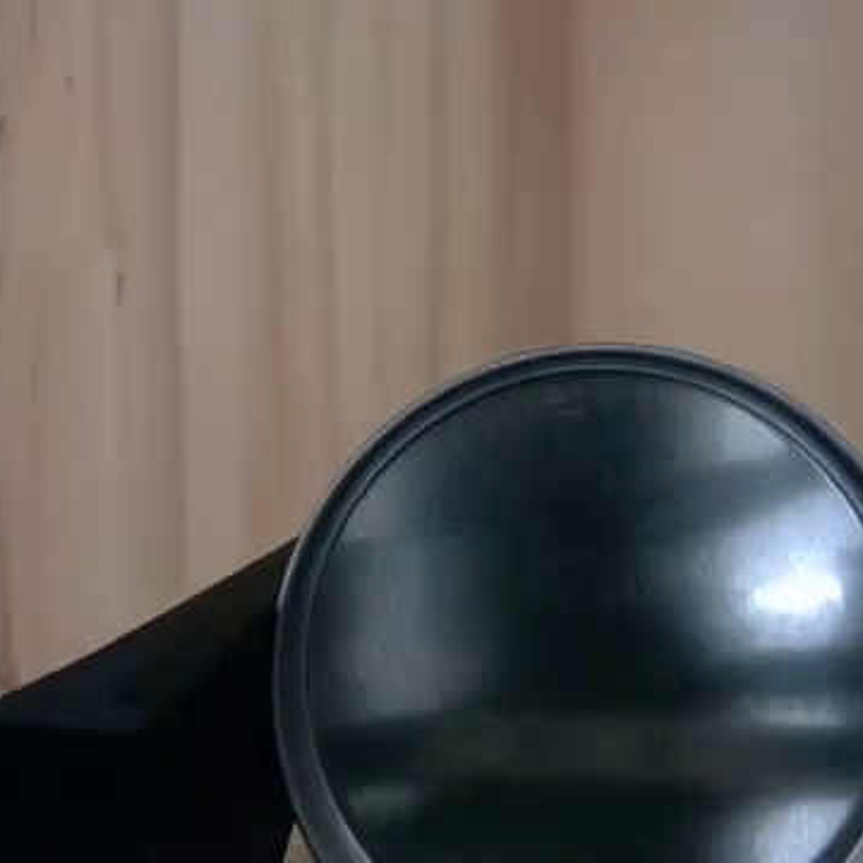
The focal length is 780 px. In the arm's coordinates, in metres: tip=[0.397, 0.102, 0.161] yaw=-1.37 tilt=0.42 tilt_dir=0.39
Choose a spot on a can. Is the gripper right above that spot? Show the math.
Can: at (610, 610)
Spot straight below the gripper: (597, 574)
Error right in the image ≈ 0.001 m
Error up in the image ≈ 0.000 m
Image right, in the arm's axes = (cos(yaw), sin(yaw)) = (cos(-1.37), sin(-1.37)) = (0.199, -0.980)
Image up, in the arm's axes = (-sin(yaw), cos(yaw)) = (0.980, 0.199)
Move = error right * image right + error up * image up = 0.001 * (0.199, -0.980) + 0.000 * (0.980, 0.199) = (0.000, -0.001) m
Target = tip + move = (0.397, 0.102) + (0.000, -0.001) = (0.397, 0.101) m
Length of the move = sqrt(0.000^2 + (-0.001)^2) = 0.001 m
Lined up (within 0.02 m)? 0.001 < 0.02, so yes
